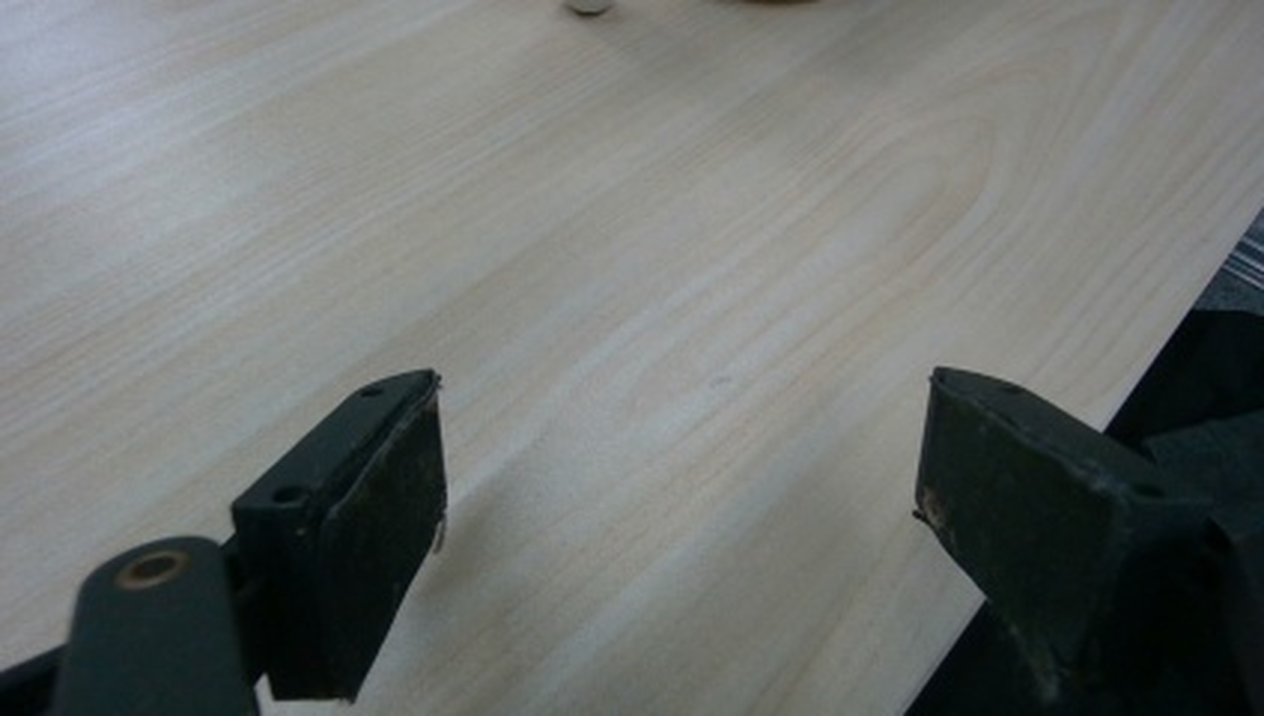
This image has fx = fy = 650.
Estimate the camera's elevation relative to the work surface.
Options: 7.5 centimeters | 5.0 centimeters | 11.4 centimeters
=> 11.4 centimeters
